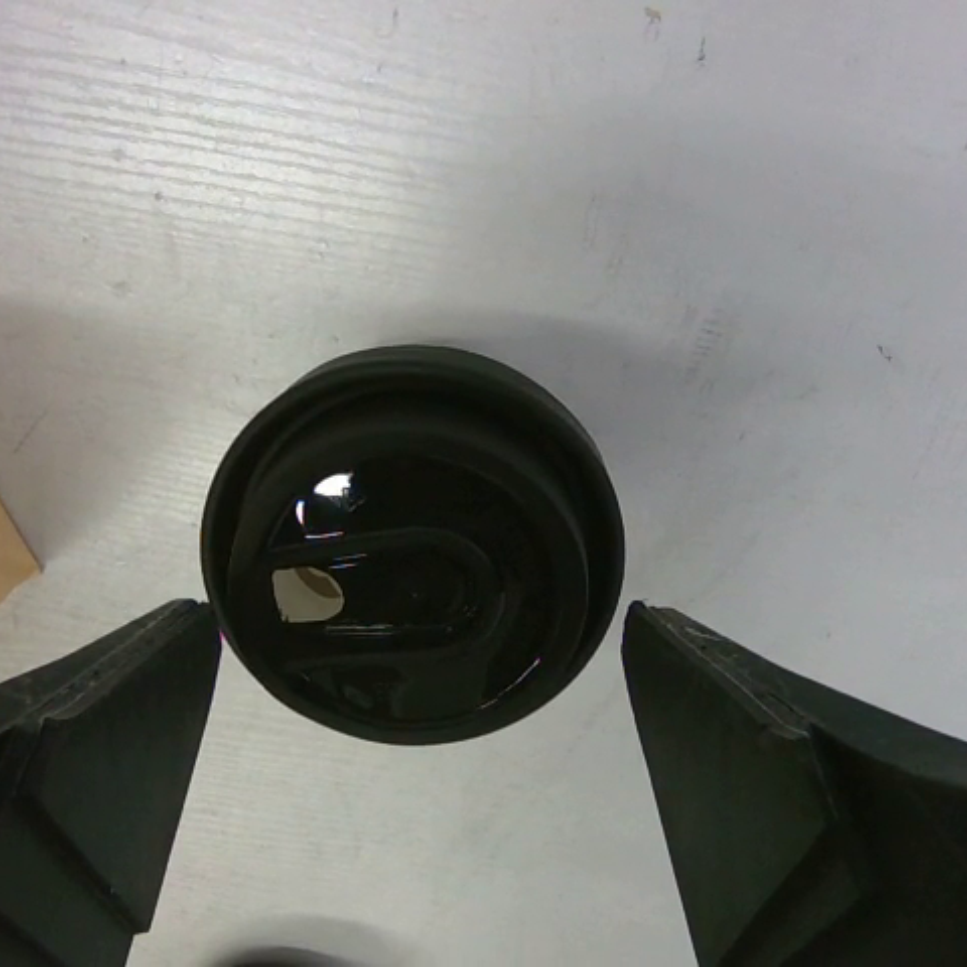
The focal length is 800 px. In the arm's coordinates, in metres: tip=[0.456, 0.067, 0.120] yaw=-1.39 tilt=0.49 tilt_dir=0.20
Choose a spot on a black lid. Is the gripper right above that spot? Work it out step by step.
Black lid: at (413, 522)
Spot straight below the gripper: (406, 560)
Offset right in the picture ≈ 0.001 m
Offset up in the picture ≈ 0.008 m
Picture right, in the arm's axes = (cos(yaw), sin(yaw)) = (cos(-1.39), sin(-1.39)) = (0.180, -0.984)
Picture up, in the arm's axes = (-sin(yaw), cos(yaw)) = (0.984, 0.180)
Move = offset right * picture right + offset up * picture up = 0.001 * (0.180, -0.984) + 0.008 * (0.984, 0.180) = (0.008, 0.000) m
Target = tip + move = (0.456, 0.067) + (0.008, 0.000) = (0.464, 0.067) m
Length of the move = sqrt(0.008^2 + 0.000^2) = 0.008 m
Lined up (within 0.02 m)? 0.008 < 0.02, so yes
